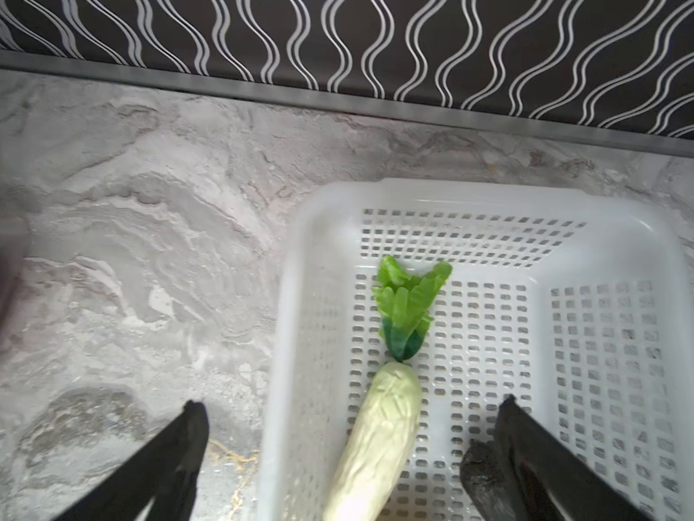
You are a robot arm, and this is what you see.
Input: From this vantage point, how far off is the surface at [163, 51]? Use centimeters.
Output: Estimated at 34.2 cm.
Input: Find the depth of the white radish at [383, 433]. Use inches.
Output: Close to 8.8 in.
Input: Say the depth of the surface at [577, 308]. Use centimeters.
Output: Around 24.1 cm.
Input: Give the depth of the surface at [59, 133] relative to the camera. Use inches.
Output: It's 13.1 in away.
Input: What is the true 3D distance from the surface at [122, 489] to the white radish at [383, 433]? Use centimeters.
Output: It comes to 19.3 cm.
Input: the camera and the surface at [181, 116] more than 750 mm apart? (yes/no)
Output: no
